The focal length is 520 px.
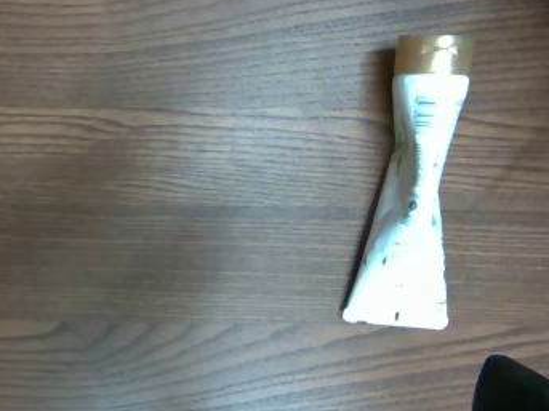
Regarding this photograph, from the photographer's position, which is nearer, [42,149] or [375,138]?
[42,149]

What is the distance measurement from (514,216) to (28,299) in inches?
14.92

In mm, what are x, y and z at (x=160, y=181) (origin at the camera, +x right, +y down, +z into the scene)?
(-86, -18, 384)

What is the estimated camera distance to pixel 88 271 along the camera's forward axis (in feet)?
1.249

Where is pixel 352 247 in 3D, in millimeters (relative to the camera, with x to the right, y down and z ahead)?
(58, 32, 411)

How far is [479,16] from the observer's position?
1.348 ft

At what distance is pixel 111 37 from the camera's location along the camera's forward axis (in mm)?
368

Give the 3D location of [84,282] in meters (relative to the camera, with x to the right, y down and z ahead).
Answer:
(-0.145, 0.059, 0.381)

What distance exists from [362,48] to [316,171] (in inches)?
3.83

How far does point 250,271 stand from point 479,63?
23.2 cm

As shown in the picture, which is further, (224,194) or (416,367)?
(416,367)

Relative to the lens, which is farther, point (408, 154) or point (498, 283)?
point (498, 283)

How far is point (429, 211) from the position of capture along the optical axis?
378 mm

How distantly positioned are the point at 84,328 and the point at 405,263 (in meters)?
0.243

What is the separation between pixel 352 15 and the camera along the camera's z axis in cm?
39.6

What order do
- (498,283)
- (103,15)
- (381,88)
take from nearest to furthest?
(103,15)
(381,88)
(498,283)

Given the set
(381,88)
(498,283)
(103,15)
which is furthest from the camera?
(498,283)

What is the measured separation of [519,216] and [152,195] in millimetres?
281

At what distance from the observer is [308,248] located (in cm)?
40.6

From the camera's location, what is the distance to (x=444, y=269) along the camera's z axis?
400 mm

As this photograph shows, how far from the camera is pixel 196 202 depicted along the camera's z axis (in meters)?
0.389

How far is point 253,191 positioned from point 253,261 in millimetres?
54

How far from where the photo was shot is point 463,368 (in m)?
0.435
